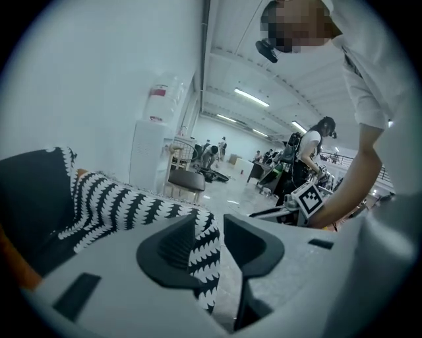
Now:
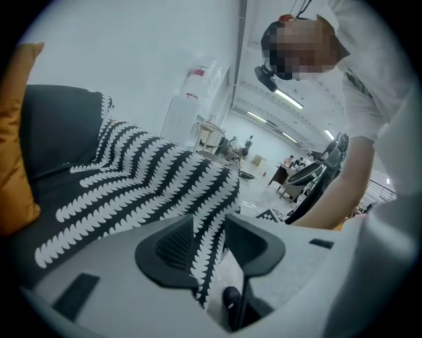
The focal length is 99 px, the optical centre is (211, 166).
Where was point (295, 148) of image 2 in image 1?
[266, 142]
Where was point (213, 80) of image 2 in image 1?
[176, 97]
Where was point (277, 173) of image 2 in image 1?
[254, 170]
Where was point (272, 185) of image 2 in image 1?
[251, 182]
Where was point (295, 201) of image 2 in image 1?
[274, 193]
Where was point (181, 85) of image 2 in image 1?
[144, 107]
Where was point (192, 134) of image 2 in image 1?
[163, 157]
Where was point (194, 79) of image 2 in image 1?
[156, 100]
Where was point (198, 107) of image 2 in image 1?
[163, 129]
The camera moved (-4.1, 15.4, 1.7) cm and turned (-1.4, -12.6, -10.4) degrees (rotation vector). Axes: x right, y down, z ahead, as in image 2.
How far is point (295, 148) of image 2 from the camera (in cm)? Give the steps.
Same point in image 1: (266, 142)
Lens distortion: too large to triangulate
Depth ≈ 499.2 cm
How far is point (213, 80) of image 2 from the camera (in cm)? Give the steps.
Same point in image 1: (176, 97)
Lens distortion: too large to triangulate
Depth ≈ 81.9 cm
